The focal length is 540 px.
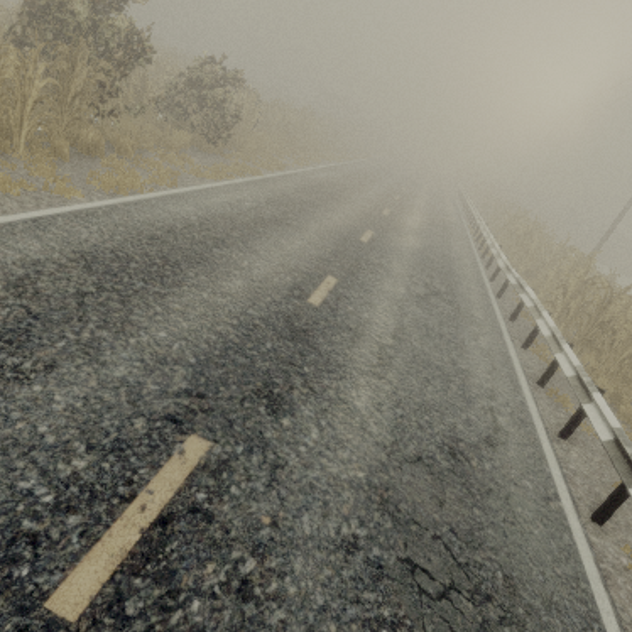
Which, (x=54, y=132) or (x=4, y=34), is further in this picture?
(x=4, y=34)

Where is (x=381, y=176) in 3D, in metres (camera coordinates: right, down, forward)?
(3.59, -7.62, 31.85)

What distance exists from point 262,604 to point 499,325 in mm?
10181

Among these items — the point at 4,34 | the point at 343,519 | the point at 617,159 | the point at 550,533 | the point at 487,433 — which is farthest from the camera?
the point at 617,159

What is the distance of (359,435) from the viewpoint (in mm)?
5112

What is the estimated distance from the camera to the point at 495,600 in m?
3.87

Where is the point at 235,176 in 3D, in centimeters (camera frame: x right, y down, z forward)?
(-226, -378, 1552)

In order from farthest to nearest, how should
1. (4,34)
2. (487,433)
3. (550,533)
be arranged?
(4,34) > (487,433) > (550,533)

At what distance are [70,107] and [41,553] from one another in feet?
33.9

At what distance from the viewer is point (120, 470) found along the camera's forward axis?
339 centimetres

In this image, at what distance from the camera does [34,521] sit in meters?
2.78

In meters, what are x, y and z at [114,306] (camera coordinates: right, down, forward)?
(-2.04, -0.07, 5.40)

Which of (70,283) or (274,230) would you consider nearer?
(70,283)

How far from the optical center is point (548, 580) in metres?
4.42

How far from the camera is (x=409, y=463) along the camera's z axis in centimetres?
506

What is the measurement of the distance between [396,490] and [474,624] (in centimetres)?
124

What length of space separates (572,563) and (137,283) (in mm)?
5268

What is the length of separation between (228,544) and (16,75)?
9.15m

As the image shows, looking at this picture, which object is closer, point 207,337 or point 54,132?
point 207,337

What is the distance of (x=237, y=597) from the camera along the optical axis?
114 inches
